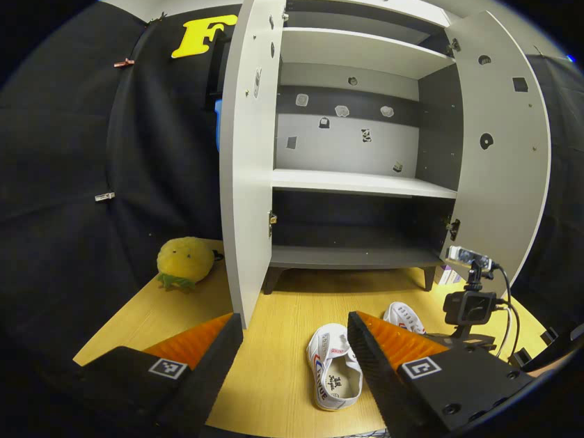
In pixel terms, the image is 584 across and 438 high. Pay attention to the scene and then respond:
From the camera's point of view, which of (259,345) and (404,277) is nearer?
(259,345)

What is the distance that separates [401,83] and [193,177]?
0.890 metres

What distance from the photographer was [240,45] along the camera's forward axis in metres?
0.155

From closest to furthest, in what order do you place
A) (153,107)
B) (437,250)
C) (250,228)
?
(250,228)
(437,250)
(153,107)

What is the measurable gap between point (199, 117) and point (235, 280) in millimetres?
762

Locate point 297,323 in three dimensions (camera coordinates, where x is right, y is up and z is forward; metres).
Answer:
(0.012, -0.262, 0.441)

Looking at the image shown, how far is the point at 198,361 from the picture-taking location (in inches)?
3.31

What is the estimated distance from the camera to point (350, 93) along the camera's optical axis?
0.617m

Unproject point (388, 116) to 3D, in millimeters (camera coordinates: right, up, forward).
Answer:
(331, 393, 633)

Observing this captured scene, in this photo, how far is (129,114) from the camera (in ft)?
2.226

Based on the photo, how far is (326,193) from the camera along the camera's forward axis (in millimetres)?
718

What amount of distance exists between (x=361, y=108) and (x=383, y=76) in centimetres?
17.6

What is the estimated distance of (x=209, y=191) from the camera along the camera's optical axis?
0.818m

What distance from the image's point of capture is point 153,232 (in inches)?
33.83

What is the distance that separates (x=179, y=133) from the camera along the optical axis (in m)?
0.738

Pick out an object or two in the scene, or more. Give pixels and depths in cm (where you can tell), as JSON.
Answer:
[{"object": "open shoe cabinet", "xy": [351, 182], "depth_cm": 45.7}, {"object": "yellow plush toy", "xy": [185, 262], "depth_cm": 52.4}, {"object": "held shoe", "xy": [404, 316]}]

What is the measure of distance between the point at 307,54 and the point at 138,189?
2.879 ft

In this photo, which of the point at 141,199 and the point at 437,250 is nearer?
the point at 437,250
